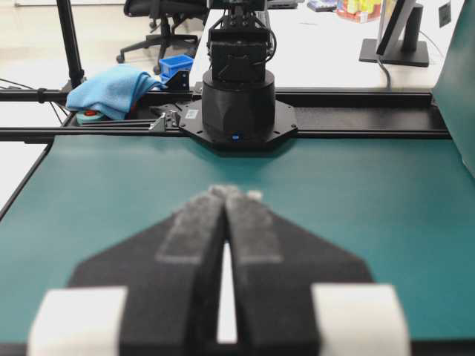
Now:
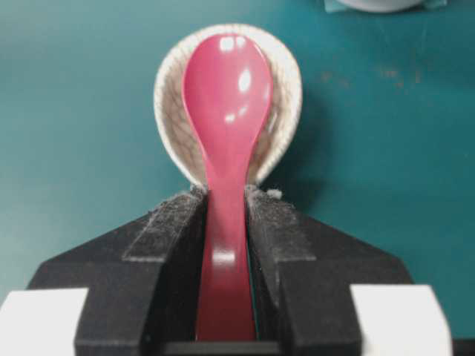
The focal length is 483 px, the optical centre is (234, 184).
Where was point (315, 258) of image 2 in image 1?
on the gripper
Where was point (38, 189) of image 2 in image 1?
out of view
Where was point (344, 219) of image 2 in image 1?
out of view
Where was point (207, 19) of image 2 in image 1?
out of view
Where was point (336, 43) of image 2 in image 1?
out of view
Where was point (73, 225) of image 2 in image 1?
out of view
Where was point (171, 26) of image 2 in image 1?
out of view
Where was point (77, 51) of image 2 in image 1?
out of view
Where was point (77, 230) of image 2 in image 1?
out of view
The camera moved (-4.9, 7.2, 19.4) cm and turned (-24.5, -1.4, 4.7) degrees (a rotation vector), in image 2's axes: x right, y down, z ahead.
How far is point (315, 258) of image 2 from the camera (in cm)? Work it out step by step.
Same point in image 1: it moves with the camera, so can't triangulate
Estimated depth ≈ 9.1 cm
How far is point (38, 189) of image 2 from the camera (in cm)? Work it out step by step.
Same point in image 1: out of view, so can't triangulate
Estimated depth ≈ 21.7 cm
